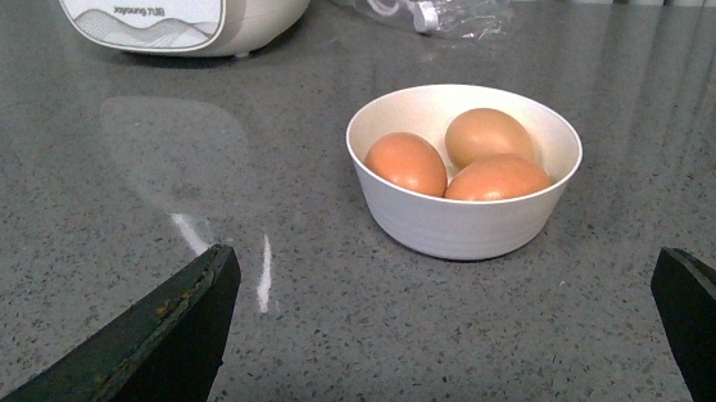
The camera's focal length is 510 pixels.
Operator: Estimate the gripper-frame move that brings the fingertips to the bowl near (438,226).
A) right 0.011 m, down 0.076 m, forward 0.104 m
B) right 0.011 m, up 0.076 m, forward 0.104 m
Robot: A)
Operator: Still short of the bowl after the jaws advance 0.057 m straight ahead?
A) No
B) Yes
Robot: B)
